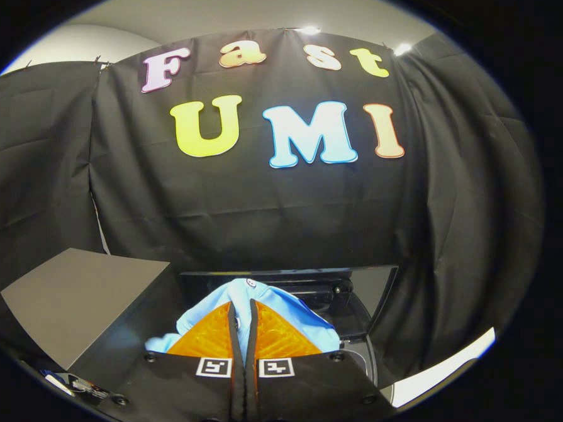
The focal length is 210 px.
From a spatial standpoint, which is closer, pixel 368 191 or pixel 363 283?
pixel 363 283

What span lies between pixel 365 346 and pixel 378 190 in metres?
0.721

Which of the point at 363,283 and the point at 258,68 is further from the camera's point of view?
the point at 258,68

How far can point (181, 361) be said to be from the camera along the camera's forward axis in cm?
5.2

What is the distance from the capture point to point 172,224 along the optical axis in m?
0.871

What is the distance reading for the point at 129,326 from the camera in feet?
0.614

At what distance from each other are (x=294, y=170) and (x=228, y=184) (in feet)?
0.941

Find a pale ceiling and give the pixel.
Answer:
(192, 15)

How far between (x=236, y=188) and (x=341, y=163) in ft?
1.491

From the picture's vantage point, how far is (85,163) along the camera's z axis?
2.104ft

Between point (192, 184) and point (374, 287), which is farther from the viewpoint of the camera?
point (192, 184)

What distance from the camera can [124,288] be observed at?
23.4 cm

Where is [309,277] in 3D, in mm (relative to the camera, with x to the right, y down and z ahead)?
(45, 113, 293)

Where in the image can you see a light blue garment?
(248, 294)

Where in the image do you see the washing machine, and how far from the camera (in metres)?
(342, 300), 0.307 metres

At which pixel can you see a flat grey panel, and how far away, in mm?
(82,300), 174 mm

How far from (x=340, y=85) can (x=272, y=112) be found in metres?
0.377

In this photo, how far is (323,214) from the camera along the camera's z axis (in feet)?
2.815

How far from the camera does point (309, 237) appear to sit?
877 millimetres

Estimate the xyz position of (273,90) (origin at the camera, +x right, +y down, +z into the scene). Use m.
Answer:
(-0.007, -0.605, 0.761)

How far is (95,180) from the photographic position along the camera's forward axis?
69.6 cm
